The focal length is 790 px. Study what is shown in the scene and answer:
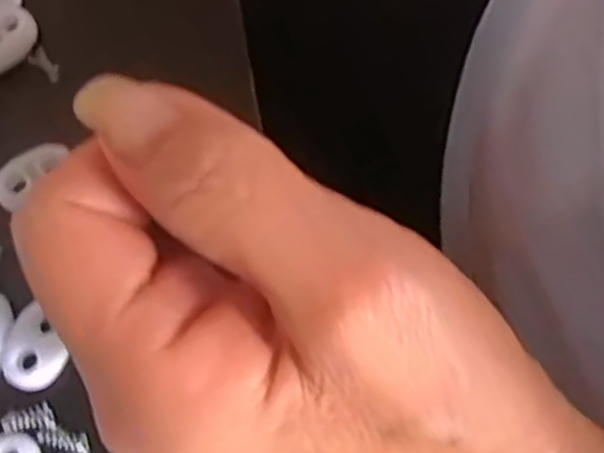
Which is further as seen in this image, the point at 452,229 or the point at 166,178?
the point at 452,229

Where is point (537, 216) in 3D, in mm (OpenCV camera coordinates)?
(84, -4, 283)

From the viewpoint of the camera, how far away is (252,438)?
13.2 cm

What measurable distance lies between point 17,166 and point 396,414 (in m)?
0.132

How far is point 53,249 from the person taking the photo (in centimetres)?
13.6

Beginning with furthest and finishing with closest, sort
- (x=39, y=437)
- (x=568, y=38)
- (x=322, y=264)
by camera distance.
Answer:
(x=568, y=38), (x=39, y=437), (x=322, y=264)

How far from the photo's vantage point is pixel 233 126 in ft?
0.447

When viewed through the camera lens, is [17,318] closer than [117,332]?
No

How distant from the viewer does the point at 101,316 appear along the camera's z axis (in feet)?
0.433

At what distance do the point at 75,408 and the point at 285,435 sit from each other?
8.7cm

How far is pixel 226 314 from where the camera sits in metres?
0.136

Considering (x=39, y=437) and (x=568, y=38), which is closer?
(x=39, y=437)

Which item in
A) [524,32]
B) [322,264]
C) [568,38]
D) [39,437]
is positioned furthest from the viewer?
[524,32]

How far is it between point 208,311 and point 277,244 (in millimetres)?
20

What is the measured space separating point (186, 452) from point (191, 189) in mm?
44

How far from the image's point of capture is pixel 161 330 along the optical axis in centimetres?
13.0

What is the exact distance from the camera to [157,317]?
13.2 centimetres

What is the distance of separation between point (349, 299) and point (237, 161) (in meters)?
0.029

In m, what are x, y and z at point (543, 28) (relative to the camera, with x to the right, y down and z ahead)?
(0.098, -0.080, 0.322)

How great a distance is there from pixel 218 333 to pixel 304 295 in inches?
0.72

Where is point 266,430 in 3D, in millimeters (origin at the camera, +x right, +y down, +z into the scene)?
(-6, 34, 132)

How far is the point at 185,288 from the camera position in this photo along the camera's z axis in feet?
0.455

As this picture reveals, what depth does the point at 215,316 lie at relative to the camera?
0.445ft
